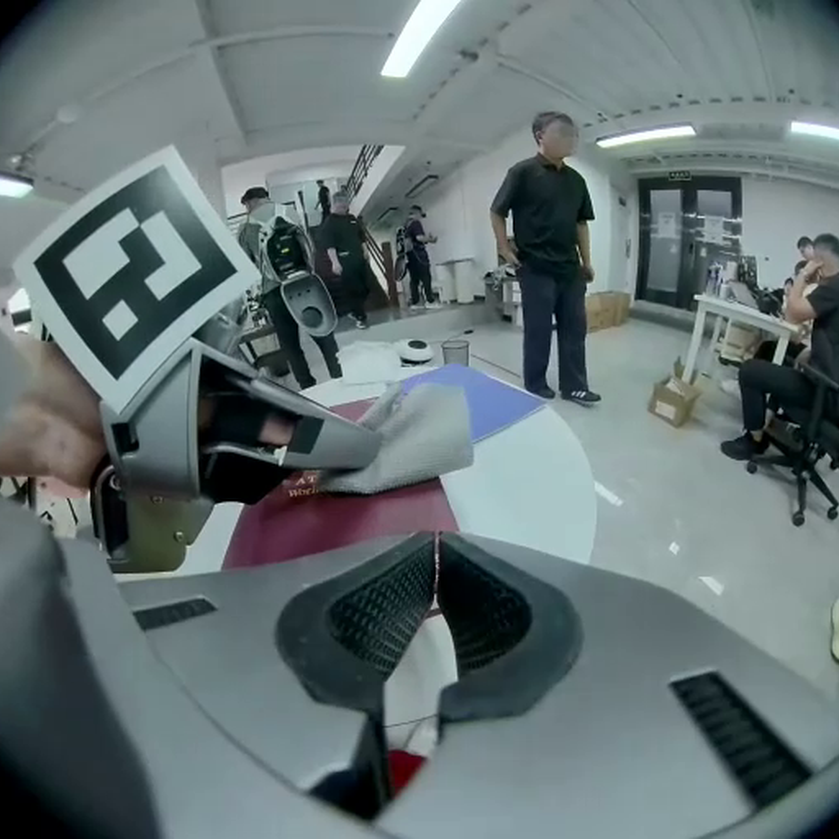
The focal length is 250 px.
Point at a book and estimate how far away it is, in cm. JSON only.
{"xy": [338, 512], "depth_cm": 15.4}
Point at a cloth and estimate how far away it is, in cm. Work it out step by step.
Location: (421, 435)
Edges: (379, 398), (400, 486)
Size in the image = sqrt((400 - 379)**2 + (486 - 398)**2) = 90 px
Physical size ~ 6.5 cm
Distance = focal length * physical size / size in the image = 250 * 6.5 / 90 = 18.1 cm
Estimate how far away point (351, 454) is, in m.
0.14
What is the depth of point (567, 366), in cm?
145.7
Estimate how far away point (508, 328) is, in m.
3.21
